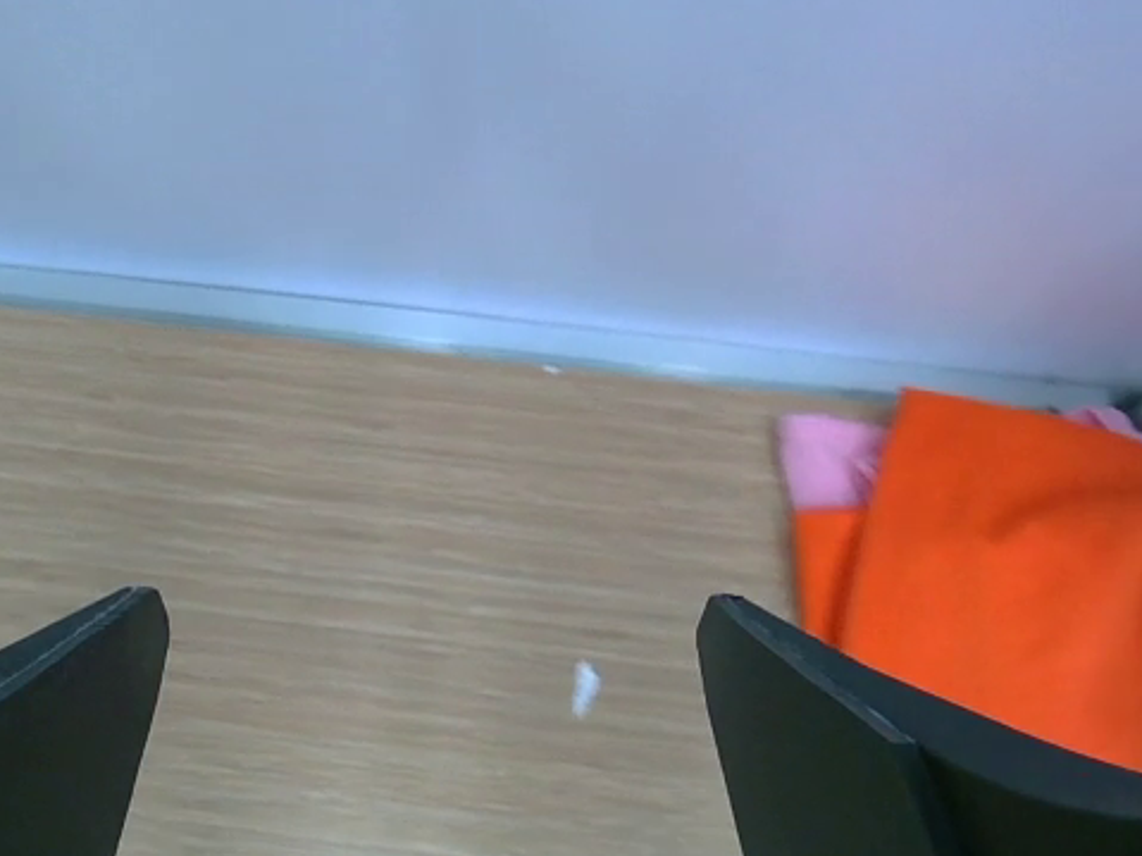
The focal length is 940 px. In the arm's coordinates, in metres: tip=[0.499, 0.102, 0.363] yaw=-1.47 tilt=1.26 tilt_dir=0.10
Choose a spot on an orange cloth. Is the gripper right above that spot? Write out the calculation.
Orange cloth: at (1014, 575)
Spot straight below the gripper: (430, 800)
Gap right in the image ≈ 0.276 m
Gap up in the image ≈ 0.097 m
Image right, in the arm's axes = (cos(yaw), sin(yaw)) = (cos(-1.47), sin(-1.47)) = (0.101, -0.995)
Image up, in the arm's axes = (-sin(yaw), cos(yaw)) = (0.995, 0.101)
Move = gap right * image right + gap up * image up = 0.276 * (0.101, -0.995) + 0.097 * (0.995, 0.101) = (0.124, -0.265) m
Target = tip + move = (0.499, 0.102) + (0.124, -0.265) = (0.623, -0.163) m
Distance to move = sqrt(0.124^2 + (-0.265)^2) = 0.293 m
Lined up (within 0.02 m)? 0.293 >= 0.02, so no
